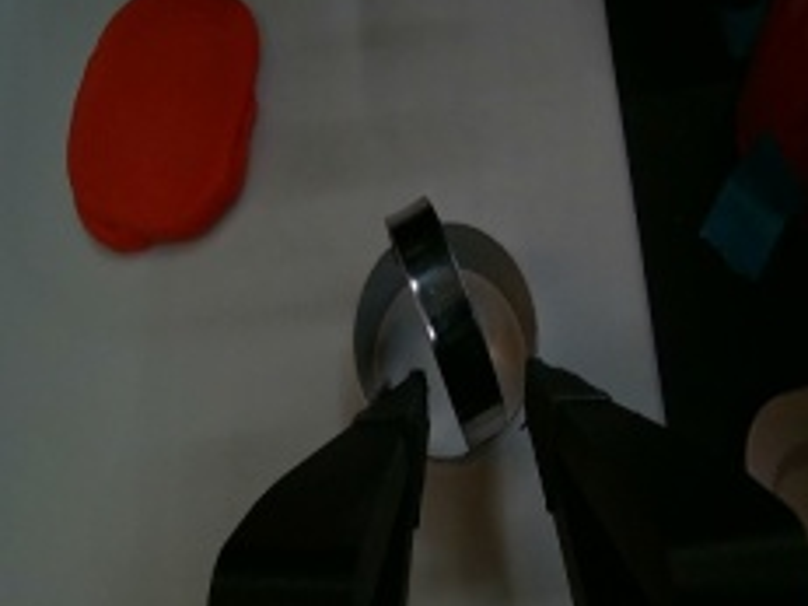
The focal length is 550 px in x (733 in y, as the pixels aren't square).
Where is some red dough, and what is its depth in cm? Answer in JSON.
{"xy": [166, 110], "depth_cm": 21.0}
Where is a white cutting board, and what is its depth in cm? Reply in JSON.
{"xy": [211, 404], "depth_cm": 19.5}
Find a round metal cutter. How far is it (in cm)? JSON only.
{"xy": [449, 306], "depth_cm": 13.1}
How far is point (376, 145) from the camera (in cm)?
21.2
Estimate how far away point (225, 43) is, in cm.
21.5
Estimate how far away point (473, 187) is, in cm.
20.6
